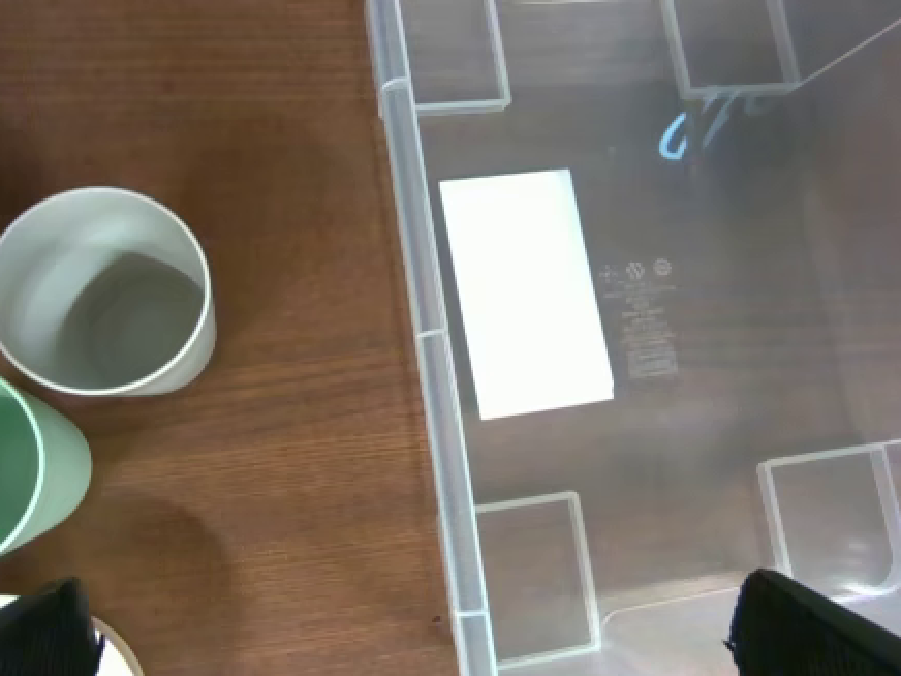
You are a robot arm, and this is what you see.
Q1. I want to know the distance between the gripper fingertips and the cup at (96,275). In centimetres, please.
A1. The cup at (96,275) is 26.0 cm away.

